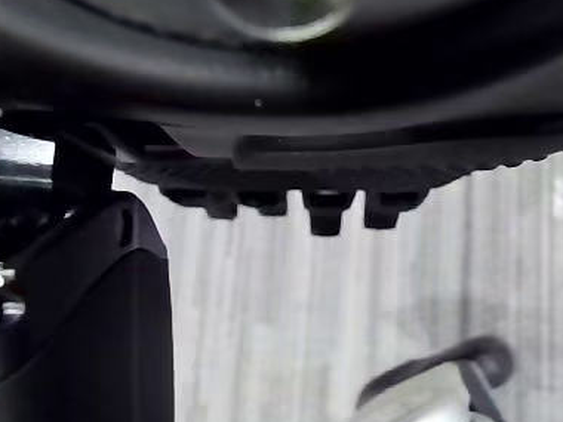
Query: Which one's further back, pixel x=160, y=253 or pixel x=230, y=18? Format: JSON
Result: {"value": "pixel x=160, y=253"}
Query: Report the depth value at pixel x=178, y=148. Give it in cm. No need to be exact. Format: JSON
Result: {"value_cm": 6}
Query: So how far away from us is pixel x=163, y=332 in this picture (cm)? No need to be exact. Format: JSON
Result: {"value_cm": 8}
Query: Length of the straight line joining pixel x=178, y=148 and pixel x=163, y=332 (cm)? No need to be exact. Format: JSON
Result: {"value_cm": 4}
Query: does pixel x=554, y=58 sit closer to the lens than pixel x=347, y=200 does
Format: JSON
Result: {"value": true}
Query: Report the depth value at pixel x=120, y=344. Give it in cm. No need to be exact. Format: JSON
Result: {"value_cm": 7}
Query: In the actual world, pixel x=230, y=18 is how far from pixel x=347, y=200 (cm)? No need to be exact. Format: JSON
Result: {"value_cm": 6}
